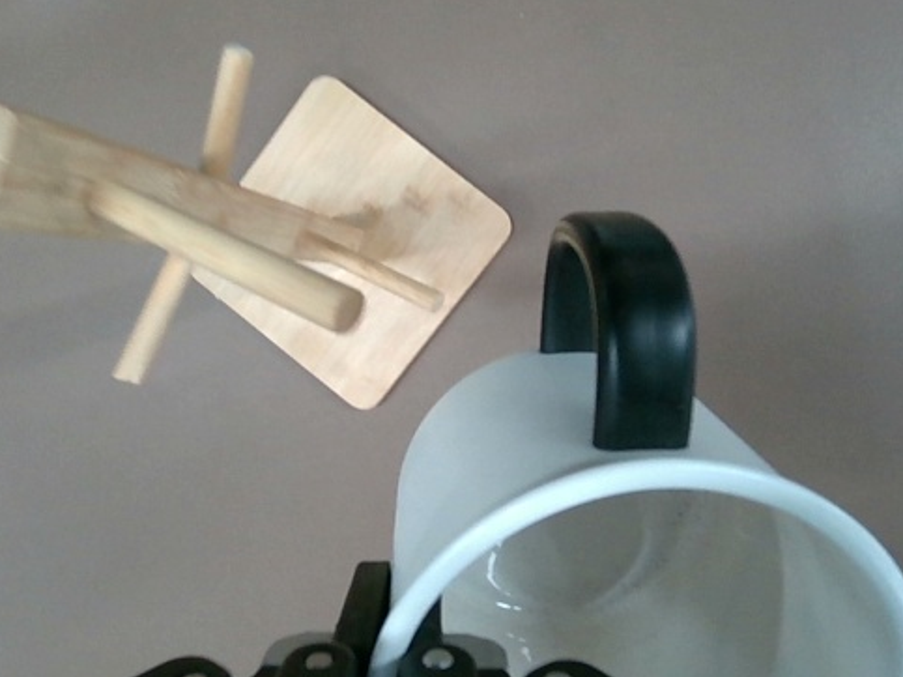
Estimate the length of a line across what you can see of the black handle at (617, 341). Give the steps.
Physical span ≈ 4.3 cm
Edges: (617, 212), (617, 447)
Span in the image = 447 - 212 = 235 px
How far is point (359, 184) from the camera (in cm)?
46.6
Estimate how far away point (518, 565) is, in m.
0.208
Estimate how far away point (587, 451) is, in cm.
12.2
